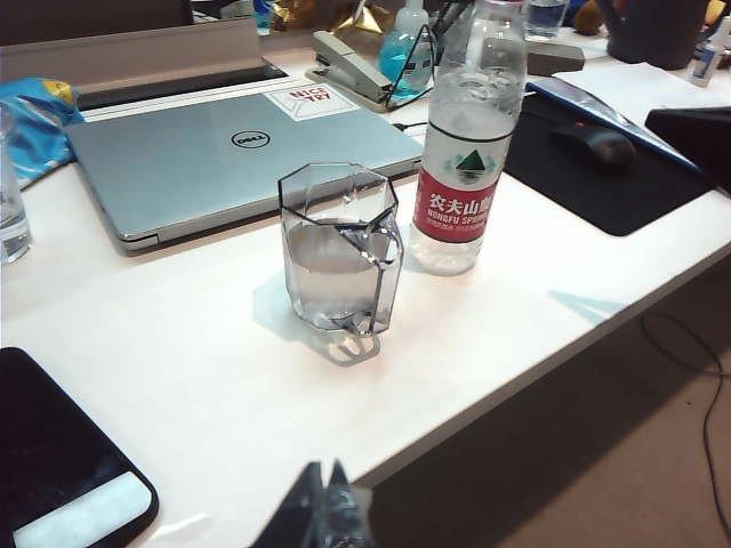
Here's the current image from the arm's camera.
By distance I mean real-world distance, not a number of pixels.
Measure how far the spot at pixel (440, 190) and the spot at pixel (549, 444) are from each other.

997 mm

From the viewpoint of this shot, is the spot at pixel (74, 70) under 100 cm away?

yes

